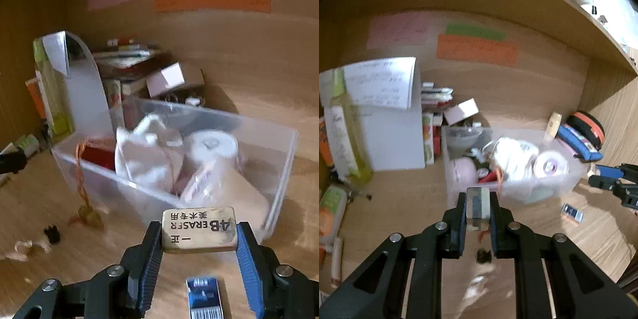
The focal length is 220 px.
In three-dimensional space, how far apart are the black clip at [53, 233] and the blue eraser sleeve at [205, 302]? 18.8 cm
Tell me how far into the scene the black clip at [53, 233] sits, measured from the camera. 23.9 cm
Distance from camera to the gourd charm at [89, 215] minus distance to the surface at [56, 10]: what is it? -17.1 cm
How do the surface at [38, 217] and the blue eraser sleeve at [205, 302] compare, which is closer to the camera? the blue eraser sleeve at [205, 302]
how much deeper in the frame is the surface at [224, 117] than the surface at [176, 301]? 10.9 cm
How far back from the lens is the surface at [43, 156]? 41.2 cm
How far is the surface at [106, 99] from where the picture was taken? 38.1 cm
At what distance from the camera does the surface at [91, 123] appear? 30.1 cm
